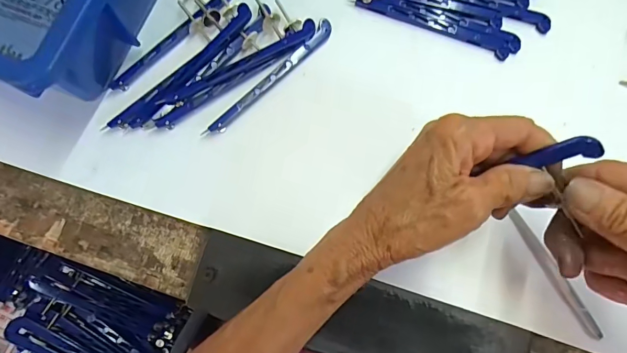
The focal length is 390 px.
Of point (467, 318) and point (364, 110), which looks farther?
point (364, 110)

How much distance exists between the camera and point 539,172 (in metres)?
0.203

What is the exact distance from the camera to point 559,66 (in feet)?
0.986

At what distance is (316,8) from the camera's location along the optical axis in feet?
0.986

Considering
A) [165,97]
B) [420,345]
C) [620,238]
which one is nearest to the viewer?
[620,238]

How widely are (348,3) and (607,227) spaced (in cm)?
22.7

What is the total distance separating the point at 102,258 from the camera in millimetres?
268

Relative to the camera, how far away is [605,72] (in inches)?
11.83

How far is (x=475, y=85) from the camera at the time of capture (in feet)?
0.971

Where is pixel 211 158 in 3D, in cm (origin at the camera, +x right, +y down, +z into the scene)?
(-7.3, -1.3, 28.1)

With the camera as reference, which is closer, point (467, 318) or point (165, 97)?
point (467, 318)

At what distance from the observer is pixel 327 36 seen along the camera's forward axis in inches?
11.76

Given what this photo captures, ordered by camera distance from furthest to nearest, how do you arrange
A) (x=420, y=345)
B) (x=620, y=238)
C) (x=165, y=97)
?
(x=165, y=97) → (x=420, y=345) → (x=620, y=238)

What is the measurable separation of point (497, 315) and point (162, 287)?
0.719ft

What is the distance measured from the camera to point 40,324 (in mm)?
341

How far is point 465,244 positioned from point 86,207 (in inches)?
10.34

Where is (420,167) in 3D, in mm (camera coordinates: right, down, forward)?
(52, -4, 191)

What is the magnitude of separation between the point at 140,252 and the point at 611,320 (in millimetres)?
312

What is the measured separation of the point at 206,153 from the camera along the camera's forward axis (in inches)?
11.07

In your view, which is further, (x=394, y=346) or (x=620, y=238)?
(x=394, y=346)

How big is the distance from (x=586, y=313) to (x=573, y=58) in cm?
18.6

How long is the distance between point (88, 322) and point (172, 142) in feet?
0.666

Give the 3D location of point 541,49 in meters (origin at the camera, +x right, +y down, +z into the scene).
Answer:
(0.175, -0.098, 0.303)
